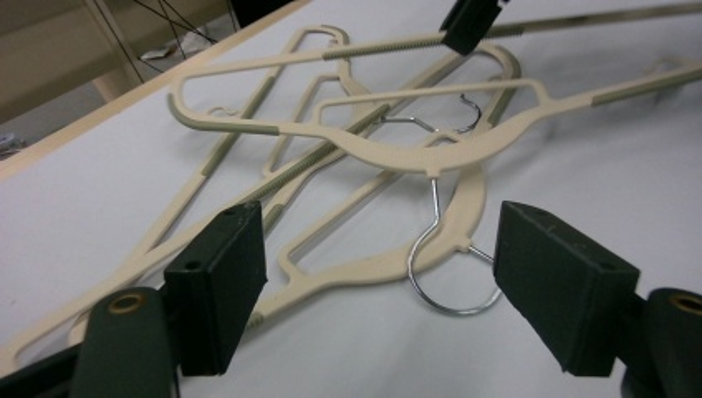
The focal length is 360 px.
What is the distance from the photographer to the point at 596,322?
7.0cm

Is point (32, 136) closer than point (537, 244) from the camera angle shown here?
No

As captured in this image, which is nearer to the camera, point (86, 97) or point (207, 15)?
point (207, 15)

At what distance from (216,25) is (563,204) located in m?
1.988

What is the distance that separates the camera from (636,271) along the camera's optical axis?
2.63 inches

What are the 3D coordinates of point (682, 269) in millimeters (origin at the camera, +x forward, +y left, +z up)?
(169, -157, -33)

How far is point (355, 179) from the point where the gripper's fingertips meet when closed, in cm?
13.6

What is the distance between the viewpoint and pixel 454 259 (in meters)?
0.192

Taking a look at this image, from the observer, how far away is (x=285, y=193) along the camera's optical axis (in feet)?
0.801

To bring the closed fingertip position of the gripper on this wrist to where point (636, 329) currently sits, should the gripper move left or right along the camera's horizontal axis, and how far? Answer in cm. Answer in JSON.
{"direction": "right", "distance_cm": 4.2}

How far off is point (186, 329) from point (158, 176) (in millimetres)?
251

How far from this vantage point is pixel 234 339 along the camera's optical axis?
7.9cm

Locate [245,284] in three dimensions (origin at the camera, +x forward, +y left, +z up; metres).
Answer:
(0.087, 0.025, -0.020)

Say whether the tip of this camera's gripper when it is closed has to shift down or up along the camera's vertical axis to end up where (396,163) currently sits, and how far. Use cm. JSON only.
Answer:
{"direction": "up", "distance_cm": 3.0}

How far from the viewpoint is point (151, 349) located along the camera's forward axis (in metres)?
0.054

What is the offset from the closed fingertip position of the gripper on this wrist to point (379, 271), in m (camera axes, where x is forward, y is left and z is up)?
(0.079, -0.006, -0.031)

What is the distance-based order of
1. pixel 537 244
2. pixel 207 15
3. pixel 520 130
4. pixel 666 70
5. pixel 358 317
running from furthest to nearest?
pixel 207 15 → pixel 666 70 → pixel 520 130 → pixel 358 317 → pixel 537 244

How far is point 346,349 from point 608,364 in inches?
4.53

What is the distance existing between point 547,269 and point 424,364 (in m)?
0.095

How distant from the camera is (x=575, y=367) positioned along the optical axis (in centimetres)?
7.3

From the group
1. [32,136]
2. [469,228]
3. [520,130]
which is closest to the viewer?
[469,228]

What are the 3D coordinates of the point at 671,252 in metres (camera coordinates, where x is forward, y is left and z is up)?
(0.176, -0.158, -0.026)

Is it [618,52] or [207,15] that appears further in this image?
[207,15]

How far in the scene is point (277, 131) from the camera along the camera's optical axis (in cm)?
27.1

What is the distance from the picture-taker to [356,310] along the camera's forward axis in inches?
7.06

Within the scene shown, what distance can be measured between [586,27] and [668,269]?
0.279 meters

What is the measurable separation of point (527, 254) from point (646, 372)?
33 millimetres
